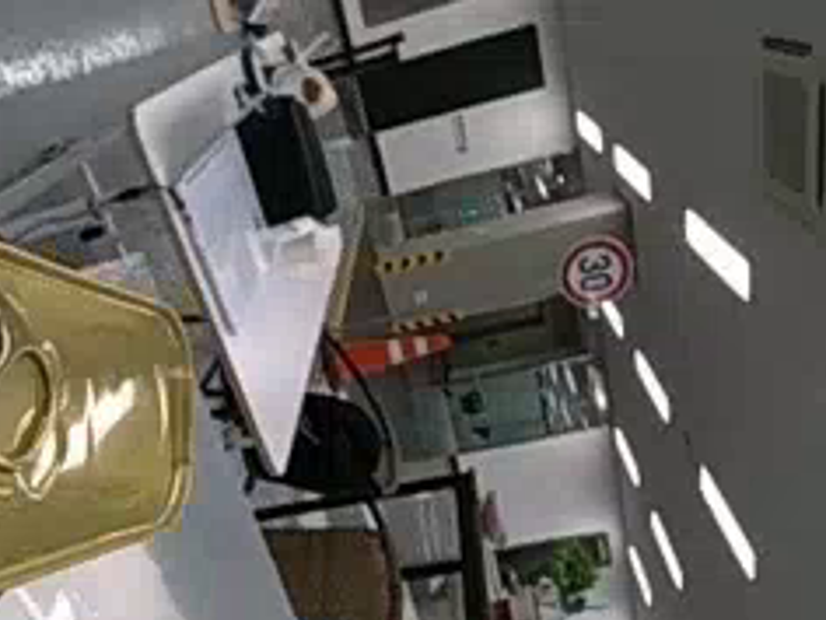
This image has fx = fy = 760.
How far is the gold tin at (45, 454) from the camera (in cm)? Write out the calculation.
True span ≈ 5.9 cm
Endpoints: (43, 574), (50, 265)
Span in the image = √((50 − 43)² + (574 − 265)²) = 309 px
Depth = focal length × true span ÷ span in the image = 760 × 5.9 ÷ 309 = 14.5 cm
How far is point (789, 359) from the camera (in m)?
4.24
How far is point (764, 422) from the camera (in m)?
4.75
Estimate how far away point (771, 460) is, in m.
4.79
